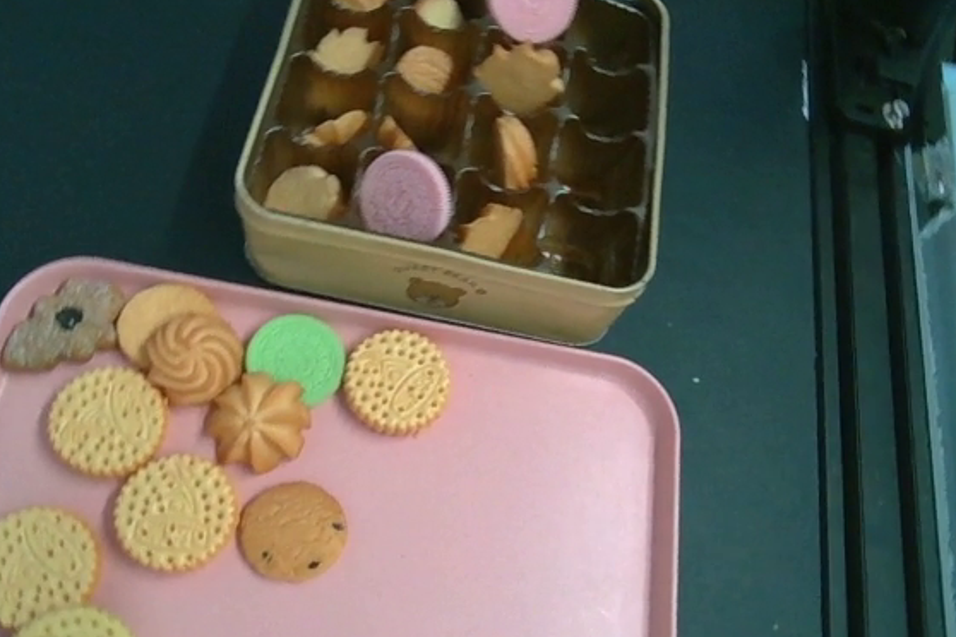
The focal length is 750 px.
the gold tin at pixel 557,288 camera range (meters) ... 0.317
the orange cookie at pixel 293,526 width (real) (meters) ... 0.044
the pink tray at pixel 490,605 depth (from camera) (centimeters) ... 31.5
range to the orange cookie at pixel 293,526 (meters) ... 0.307
